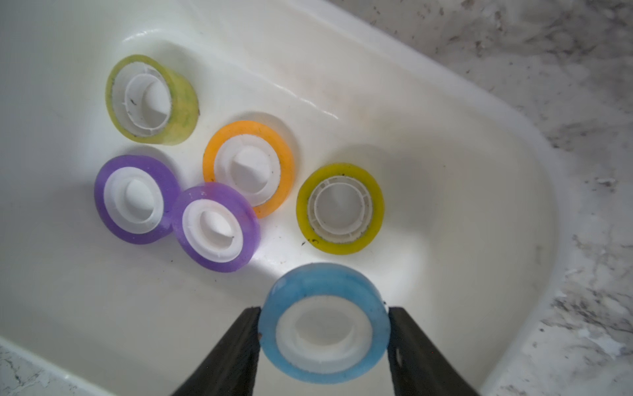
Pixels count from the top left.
width of the purple tape roll @ x=137, y=188? -> It's about 5.1 cm across.
Please report the distance between the lens and the purple tape roll @ x=137, y=188. -> Close to 14.6 cm.
